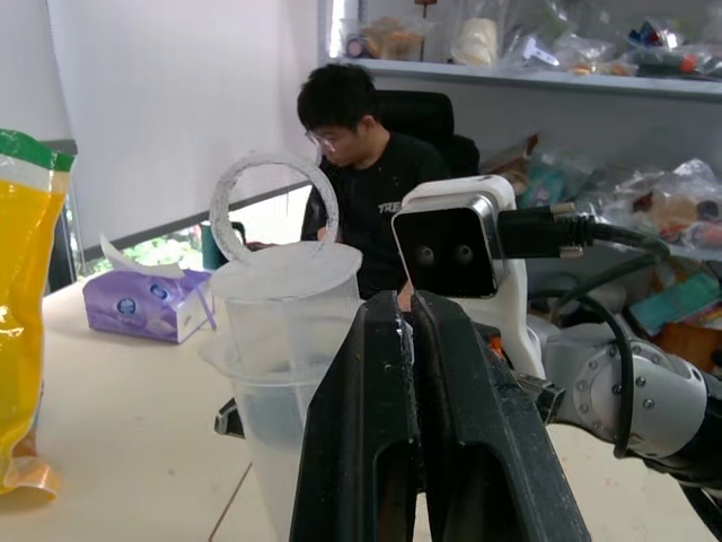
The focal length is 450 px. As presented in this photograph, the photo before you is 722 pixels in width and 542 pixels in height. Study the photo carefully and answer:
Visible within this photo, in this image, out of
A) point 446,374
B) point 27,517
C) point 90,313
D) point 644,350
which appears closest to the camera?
point 446,374

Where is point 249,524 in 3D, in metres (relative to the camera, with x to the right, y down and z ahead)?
(-0.077, 0.176, 0.315)

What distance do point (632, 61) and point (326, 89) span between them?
2.734 ft

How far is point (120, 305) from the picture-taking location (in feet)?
1.677

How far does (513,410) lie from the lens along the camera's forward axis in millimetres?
65

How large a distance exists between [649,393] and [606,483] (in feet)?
0.683

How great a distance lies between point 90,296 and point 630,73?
53.42 inches

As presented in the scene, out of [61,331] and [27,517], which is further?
[61,331]

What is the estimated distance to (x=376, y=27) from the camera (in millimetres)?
1364

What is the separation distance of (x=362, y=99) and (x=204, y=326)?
0.719 metres

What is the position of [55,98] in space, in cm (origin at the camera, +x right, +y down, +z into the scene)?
(-55.2, -32.4, 80.4)

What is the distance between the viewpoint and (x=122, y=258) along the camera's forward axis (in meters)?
0.521

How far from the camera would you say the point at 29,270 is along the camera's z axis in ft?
1.052

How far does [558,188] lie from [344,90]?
0.793 m

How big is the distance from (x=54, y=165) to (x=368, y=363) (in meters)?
0.386

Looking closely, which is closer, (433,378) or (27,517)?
(433,378)

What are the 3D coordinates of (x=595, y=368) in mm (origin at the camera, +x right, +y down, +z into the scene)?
(120, 47, 227)

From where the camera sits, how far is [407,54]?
4.464 feet

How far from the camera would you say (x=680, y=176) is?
4.119 feet

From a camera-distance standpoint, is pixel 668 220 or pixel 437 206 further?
pixel 668 220

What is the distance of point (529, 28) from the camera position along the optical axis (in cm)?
127.9

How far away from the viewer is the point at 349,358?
0.238ft

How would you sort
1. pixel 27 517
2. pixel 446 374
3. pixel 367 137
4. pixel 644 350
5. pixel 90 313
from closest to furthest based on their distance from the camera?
pixel 446 374
pixel 644 350
pixel 27 517
pixel 90 313
pixel 367 137
